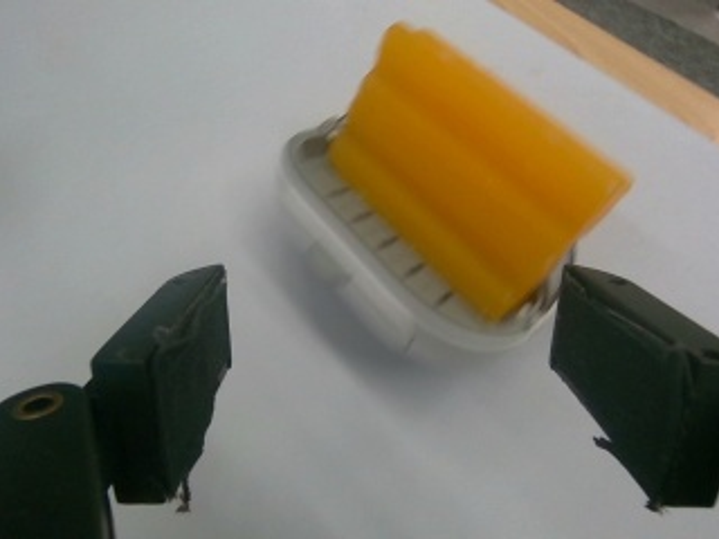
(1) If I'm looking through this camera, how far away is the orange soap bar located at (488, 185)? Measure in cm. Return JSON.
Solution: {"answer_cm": 18.4}
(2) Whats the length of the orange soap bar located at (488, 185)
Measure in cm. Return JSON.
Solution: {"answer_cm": 10.7}
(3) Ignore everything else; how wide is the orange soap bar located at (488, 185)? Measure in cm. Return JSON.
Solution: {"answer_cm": 6.9}
